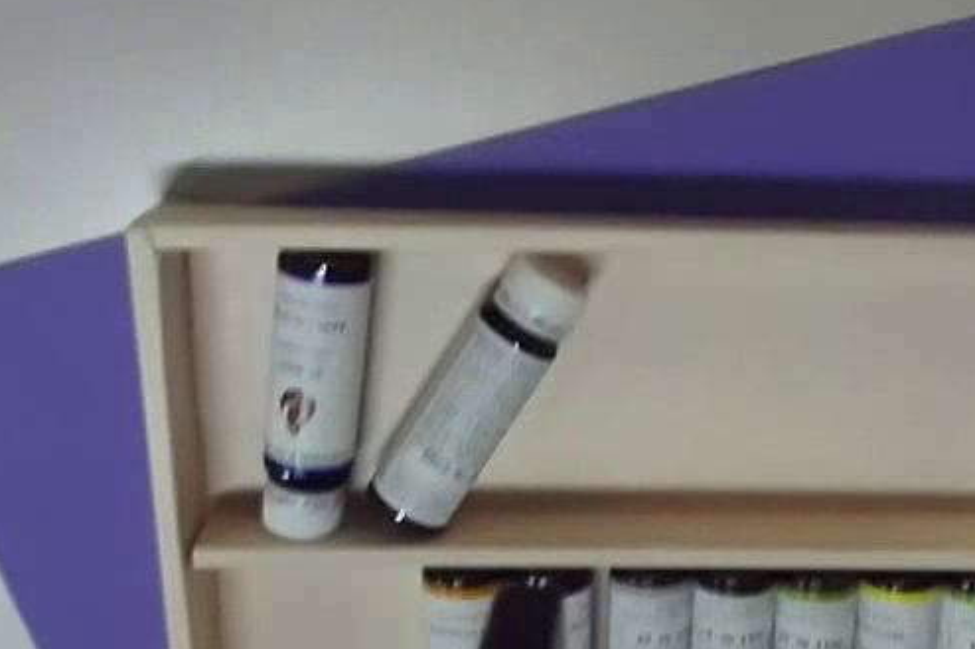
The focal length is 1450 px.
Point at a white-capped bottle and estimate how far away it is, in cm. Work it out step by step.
Pixel: (450, 432)
Edge pixels: (393, 521), (561, 259)
Span in pixels = √((561 − 393)² + (521 − 259)²) = 311 px
Real span ≈ 8.5 cm
Depth = focal length × real span ÷ span in pixels = 1450 × 8.5 ÷ 311 = 39.6 cm
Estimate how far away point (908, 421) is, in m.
0.415
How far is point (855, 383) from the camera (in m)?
0.410
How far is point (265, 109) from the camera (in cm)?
36.8
